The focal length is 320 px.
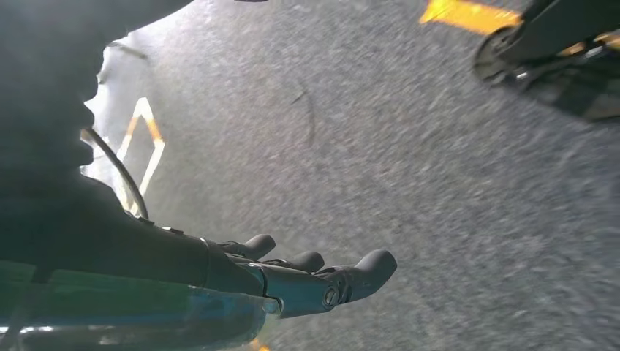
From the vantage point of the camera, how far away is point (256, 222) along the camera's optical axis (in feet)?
3.230

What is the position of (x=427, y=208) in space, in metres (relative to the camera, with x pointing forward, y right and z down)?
(0.605, 0.227, 0.055)

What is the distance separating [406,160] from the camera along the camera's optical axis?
0.651 meters

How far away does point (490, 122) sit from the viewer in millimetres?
549

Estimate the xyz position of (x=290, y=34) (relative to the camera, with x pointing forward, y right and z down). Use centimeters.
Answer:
(100.2, -5.9, -46.5)

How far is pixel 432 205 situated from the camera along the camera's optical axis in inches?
23.56

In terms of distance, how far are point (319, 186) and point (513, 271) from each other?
0.454 metres

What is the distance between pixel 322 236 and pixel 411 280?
249 mm

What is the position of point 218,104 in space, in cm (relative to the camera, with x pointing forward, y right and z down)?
(128.9, -37.2, -30.9)

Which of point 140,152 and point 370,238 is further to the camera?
point 140,152

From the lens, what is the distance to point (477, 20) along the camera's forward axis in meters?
0.590

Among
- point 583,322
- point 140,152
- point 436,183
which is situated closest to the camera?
point 583,322

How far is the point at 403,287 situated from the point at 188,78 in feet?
4.669

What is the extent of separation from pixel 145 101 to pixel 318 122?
5.344ft

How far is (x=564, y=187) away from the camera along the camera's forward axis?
465mm

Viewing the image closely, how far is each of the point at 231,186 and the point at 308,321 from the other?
1.801ft

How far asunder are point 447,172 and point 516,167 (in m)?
0.110

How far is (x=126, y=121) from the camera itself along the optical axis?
228.3cm

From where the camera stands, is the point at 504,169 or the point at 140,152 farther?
the point at 140,152

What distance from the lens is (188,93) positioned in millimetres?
1533

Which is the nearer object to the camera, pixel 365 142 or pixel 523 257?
pixel 523 257

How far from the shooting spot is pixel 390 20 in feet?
2.407

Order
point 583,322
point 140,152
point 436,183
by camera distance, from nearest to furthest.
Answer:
point 583,322 → point 436,183 → point 140,152
